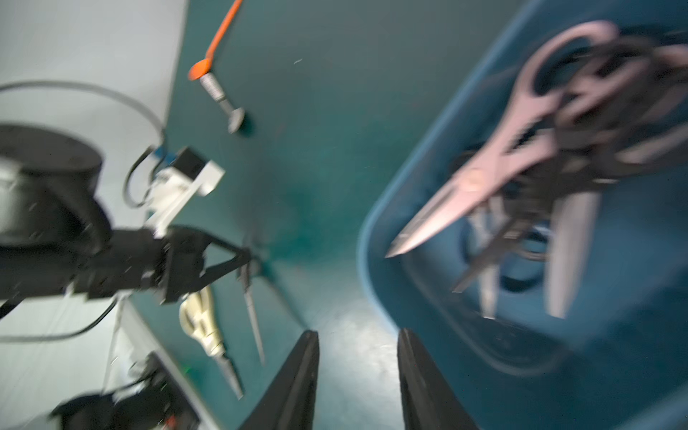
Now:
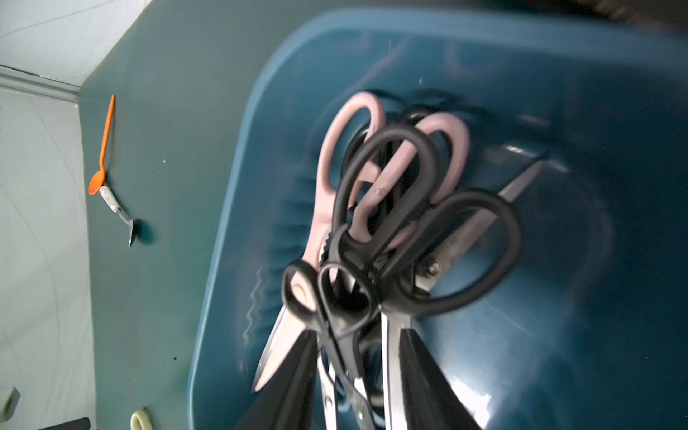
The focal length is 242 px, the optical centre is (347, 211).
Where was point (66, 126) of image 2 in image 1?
[175, 10]
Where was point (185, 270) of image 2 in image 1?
[300, 162]
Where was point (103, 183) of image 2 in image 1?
[207, 71]
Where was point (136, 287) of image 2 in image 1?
[227, 171]
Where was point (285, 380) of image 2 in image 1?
on the gripper
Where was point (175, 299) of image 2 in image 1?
[279, 186]
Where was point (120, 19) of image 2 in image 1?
out of view
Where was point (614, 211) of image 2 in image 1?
out of view
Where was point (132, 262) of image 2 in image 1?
[227, 148]
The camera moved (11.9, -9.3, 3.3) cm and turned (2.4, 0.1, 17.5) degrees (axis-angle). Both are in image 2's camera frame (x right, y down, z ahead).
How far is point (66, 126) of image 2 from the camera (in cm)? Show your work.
Same point in image 1: (175, 10)
Lens distortion: small, but non-square pixels can throw off triangulation
Depth by eye ≈ 53.1 cm
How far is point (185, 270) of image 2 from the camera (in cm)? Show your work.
Same point in image 1: (300, 162)
Lens distortion: small
With the camera's turn undone = (300, 162) rotated by (-2.4, -0.1, -17.5) degrees = (289, 189)
Shift in x = 289 − 185 = 104 px
Pixels from centre = 289 − 347 = -58 px
Depth = (focal length × move right − pixels from centre × move ahead) / shift = (242 × 11.9 − (-58) × 3.3) / 104 = (2879.8 − (-191.4)) / 104 = 3071.2 / 104 = 29.5 cm
